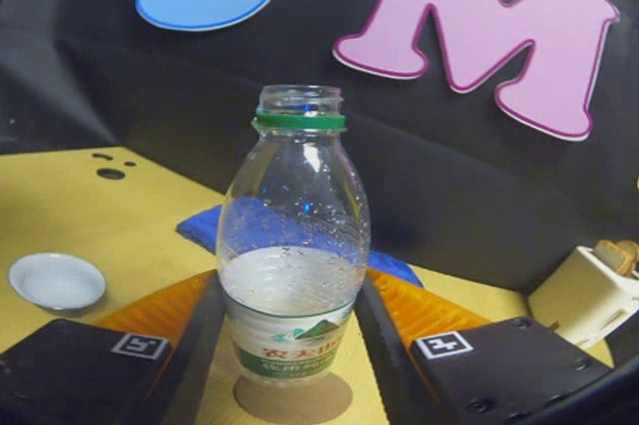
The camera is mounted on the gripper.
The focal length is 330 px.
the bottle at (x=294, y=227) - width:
0.058 m
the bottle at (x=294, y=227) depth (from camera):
0.110 m
